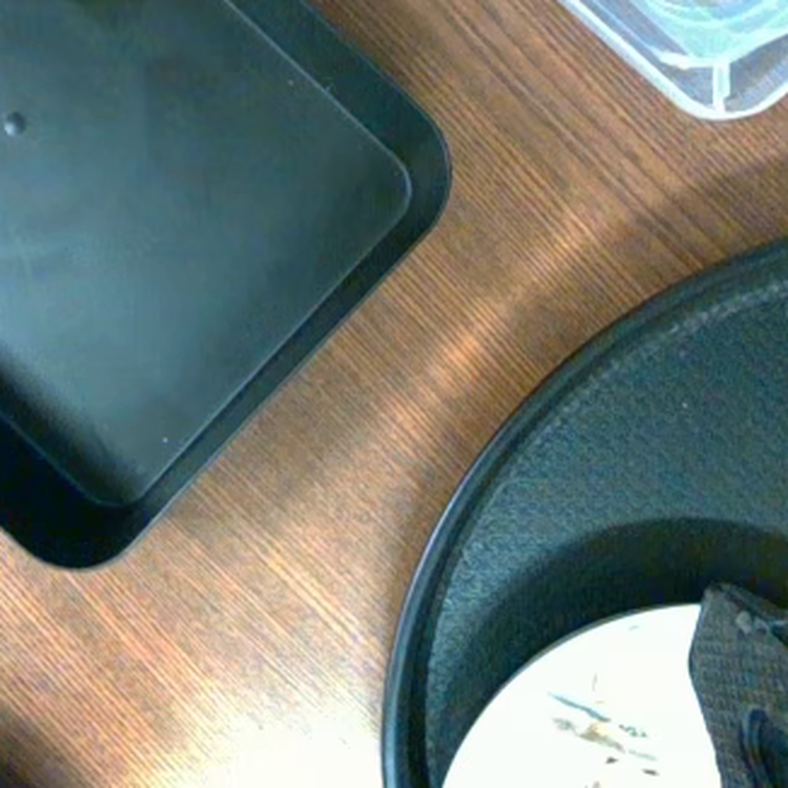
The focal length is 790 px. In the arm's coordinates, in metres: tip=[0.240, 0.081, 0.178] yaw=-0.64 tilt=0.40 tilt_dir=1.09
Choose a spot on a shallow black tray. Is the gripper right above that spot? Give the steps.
Shallow black tray: at (765, 445)
Spot straight below the gripper: (349, 413)
Gap right in the image ≈ 0.145 m
Gap up in the image ≈ -0.009 m
Image right, in the arm's axes = (cos(yaw), sin(yaw)) = (cos(-0.64), sin(-0.64)) = (0.802, -0.597)
Image up, in the arm's axes = (-sin(yaw), cos(yaw)) = (0.597, 0.802)
Move = gap right × image right + gap up × image up = 0.145 × (0.802, -0.597) + (-0.009) × (0.597, 0.802) = (0.111, -0.094) m
Goal = tip + move = (0.240, 0.081) + (0.111, -0.094) = (0.351, -0.013) m
Length of the move = √(0.111² + (-0.094)²) = 0.145 m
Lined up (within 0.02 m)? 0.145 ≥ 0.02, so no
